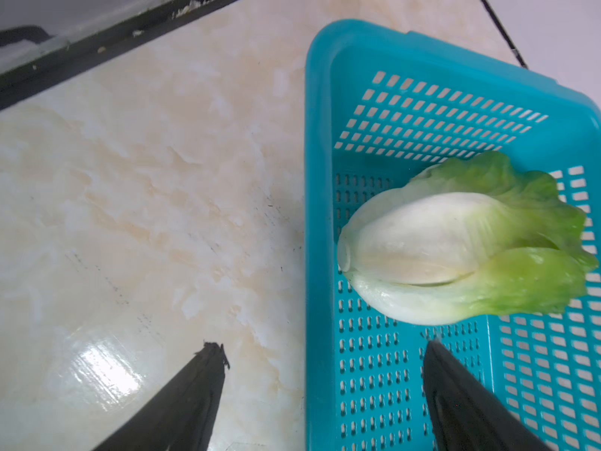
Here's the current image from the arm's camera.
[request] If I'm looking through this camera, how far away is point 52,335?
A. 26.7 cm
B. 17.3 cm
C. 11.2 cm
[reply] B
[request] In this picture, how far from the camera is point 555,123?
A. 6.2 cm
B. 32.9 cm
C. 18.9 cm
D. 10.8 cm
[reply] C
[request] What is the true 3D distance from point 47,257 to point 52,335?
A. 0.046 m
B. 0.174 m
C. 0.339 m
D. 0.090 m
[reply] A
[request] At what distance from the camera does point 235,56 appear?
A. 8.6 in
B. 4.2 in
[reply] A
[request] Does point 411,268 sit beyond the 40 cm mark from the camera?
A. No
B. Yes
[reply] A
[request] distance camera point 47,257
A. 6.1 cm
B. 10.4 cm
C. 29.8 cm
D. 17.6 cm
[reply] D
